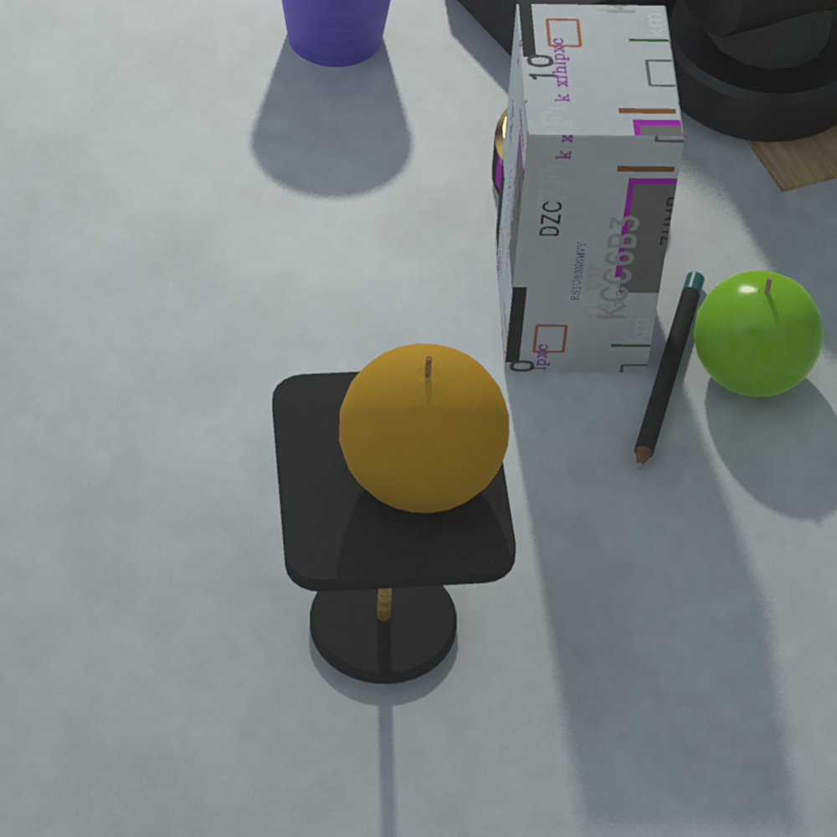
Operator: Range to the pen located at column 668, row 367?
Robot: 127 centimetres
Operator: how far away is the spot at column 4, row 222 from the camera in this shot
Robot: 133 centimetres
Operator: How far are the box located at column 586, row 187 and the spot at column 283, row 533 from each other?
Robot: 24 centimetres
